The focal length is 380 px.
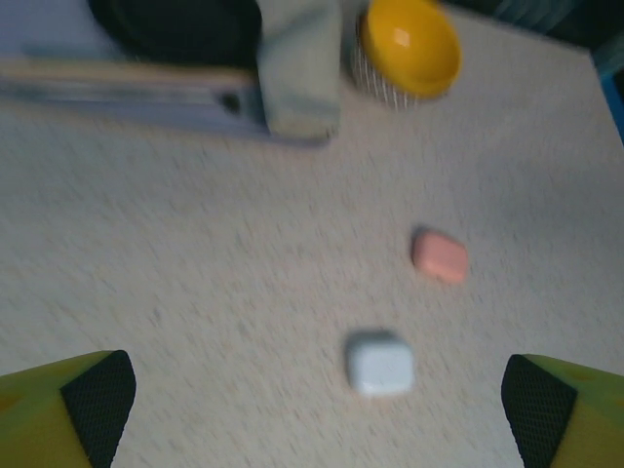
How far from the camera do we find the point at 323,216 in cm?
35.6

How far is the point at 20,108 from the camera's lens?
283 millimetres

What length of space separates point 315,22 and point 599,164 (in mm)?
491

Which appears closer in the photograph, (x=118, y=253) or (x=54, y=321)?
(x=54, y=321)

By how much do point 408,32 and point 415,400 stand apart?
1.201 ft

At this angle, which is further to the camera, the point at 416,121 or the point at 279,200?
the point at 416,121

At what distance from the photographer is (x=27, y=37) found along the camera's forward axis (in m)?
0.29

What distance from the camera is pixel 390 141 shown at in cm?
41.8

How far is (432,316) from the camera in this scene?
370mm

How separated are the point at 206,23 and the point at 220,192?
0.17 meters

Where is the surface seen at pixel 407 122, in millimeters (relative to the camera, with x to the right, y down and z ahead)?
(110, -128, 437)

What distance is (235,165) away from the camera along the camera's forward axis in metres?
0.34

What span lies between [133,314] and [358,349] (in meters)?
0.18

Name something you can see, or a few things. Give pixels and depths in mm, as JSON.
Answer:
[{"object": "salmon-pink charging case", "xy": [439, 255], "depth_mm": 370}, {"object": "white charging case", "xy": [379, 364], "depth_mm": 318}, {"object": "folded cloth", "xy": [300, 58], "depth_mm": 347}, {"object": "yellow bowl", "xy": [409, 44], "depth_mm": 403}]

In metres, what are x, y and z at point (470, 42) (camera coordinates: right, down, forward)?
(0.226, -0.273, 0.537)

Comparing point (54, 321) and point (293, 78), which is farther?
point (293, 78)

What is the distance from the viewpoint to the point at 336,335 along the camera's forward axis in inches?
12.85

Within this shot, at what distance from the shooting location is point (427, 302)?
14.67 inches
